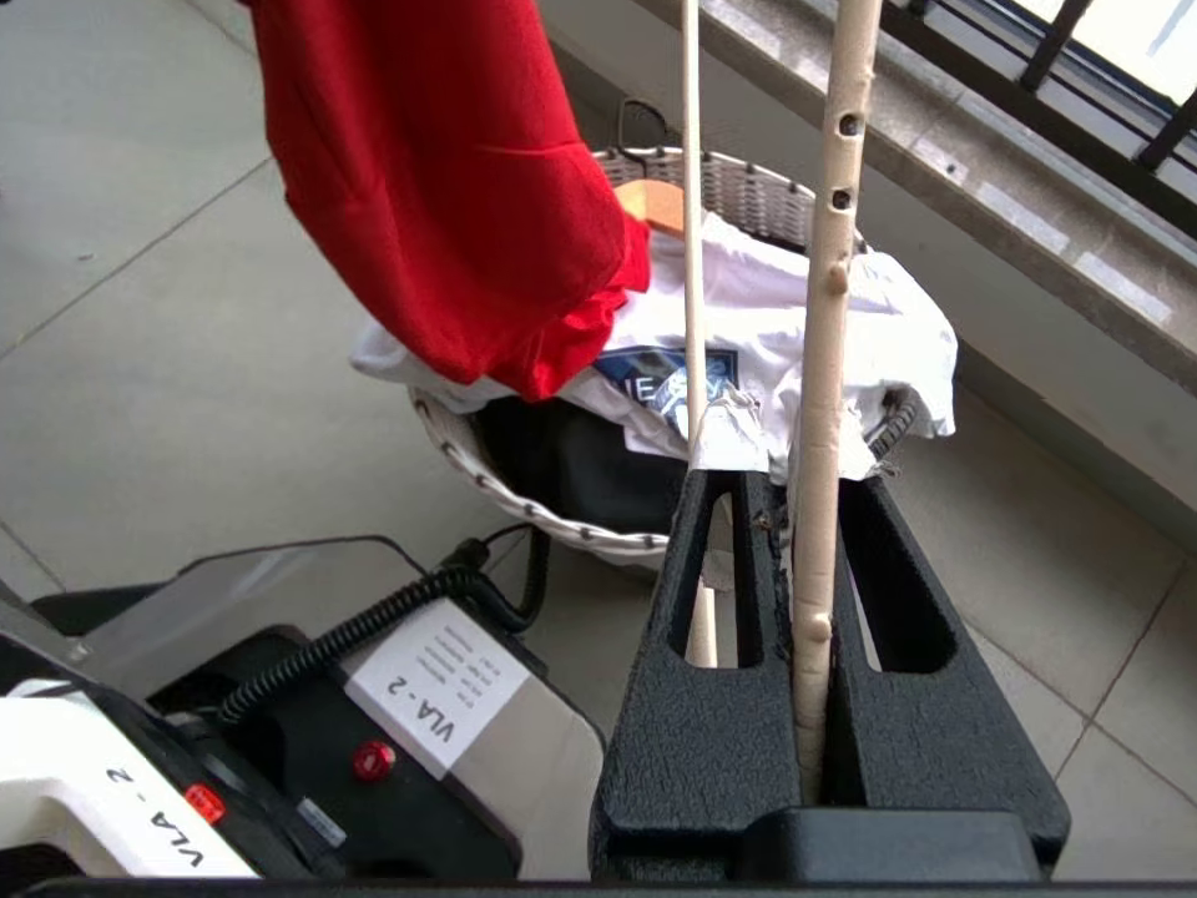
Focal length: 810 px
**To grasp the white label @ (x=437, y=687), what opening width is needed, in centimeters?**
10.2cm

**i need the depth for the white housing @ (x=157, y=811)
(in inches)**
14.1in

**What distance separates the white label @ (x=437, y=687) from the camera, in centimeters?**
60.2cm

